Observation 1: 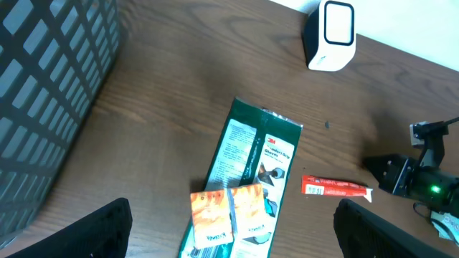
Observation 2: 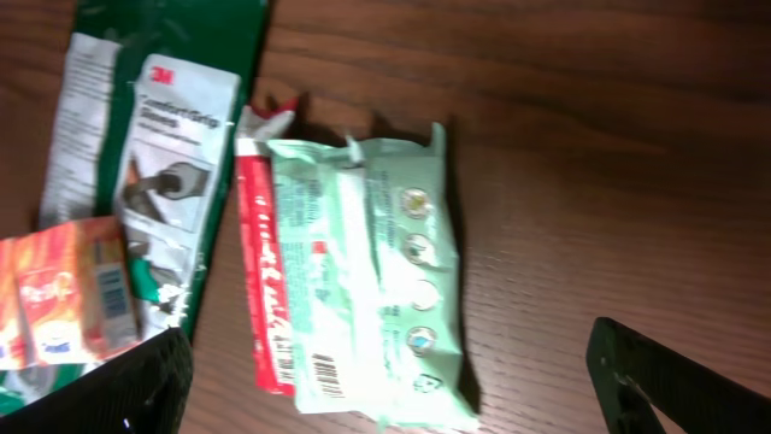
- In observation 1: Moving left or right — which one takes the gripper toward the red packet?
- right
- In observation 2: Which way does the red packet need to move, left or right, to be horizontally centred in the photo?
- right
